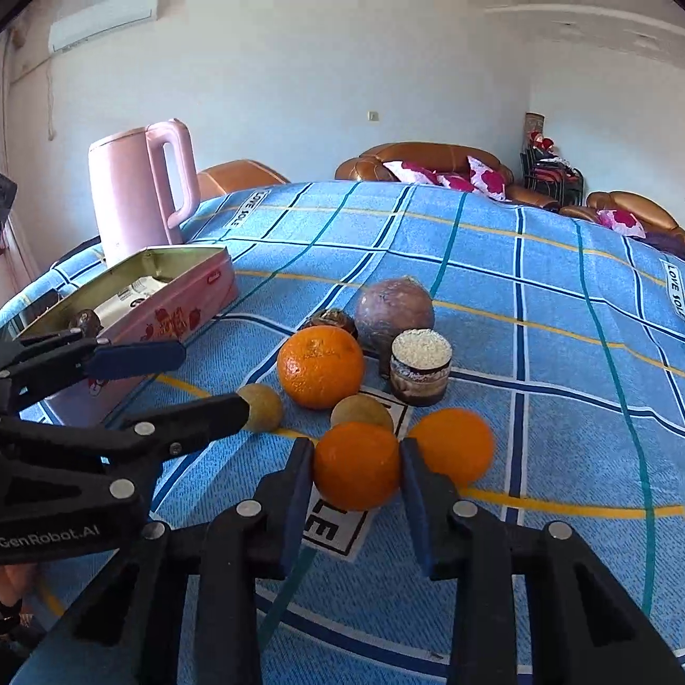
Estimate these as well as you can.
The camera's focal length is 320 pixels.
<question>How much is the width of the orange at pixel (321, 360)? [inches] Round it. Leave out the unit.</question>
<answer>2</answer>
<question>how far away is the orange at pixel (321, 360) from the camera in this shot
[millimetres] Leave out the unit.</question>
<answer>158</answer>
